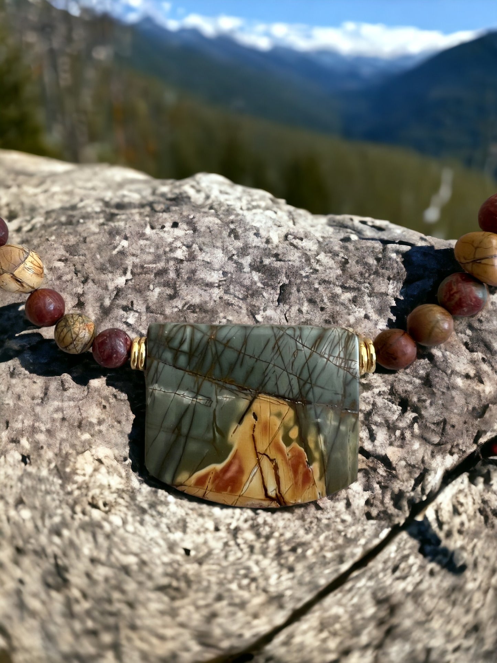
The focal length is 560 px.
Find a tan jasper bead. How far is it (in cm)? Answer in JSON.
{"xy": [430, 324], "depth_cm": 10.1}
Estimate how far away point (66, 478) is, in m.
0.097
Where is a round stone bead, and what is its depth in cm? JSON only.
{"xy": [462, 294], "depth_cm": 10.3}
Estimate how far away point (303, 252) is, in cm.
11.5
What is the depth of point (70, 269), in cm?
11.5
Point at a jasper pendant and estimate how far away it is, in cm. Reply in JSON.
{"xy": [252, 410], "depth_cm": 9.6}
